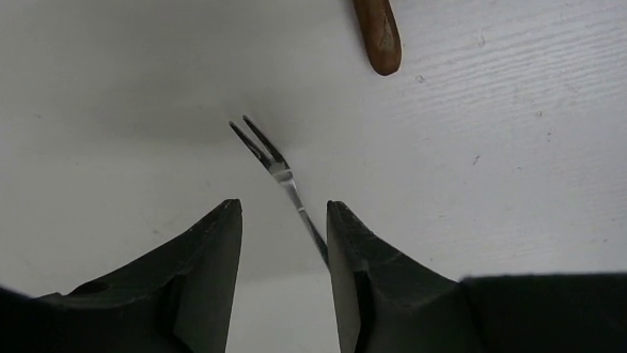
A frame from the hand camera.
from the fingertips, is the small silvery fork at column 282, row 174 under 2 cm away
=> No
